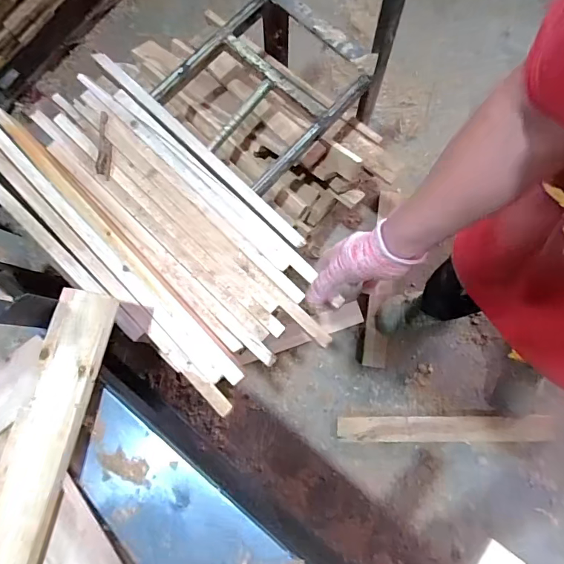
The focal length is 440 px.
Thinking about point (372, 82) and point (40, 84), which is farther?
point (40, 84)

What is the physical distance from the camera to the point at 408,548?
3.754ft

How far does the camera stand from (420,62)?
1354 mm

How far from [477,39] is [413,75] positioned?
0.872 ft

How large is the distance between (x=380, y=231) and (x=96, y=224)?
386 millimetres

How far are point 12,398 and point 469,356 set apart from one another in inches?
42.76

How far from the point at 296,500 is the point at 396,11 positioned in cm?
109.4

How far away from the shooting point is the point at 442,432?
1.165m

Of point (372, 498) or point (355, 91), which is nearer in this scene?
point (355, 91)

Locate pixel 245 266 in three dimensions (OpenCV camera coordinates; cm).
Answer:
(-5.5, -2.4, 65.0)

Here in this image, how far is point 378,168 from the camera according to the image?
90.8cm

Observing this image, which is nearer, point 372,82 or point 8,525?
point 8,525

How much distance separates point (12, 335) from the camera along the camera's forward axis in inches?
19.21

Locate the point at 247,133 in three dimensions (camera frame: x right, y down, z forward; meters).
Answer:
(-0.074, -0.320, 0.920)

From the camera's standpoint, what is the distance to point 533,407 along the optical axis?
1.158 meters

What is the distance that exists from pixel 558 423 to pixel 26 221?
50.24 inches

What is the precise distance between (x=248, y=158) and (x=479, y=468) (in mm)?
993

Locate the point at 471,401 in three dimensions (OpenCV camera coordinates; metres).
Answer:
(0.506, 0.315, 1.176)

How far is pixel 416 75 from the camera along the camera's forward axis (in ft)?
4.427

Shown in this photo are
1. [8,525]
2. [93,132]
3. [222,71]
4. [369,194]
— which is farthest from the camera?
[369,194]

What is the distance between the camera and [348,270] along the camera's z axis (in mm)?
529

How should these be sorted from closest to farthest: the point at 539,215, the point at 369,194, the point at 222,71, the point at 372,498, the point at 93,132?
1. the point at 539,215
2. the point at 93,132
3. the point at 222,71
4. the point at 372,498
5. the point at 369,194

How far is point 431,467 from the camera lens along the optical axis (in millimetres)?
1166
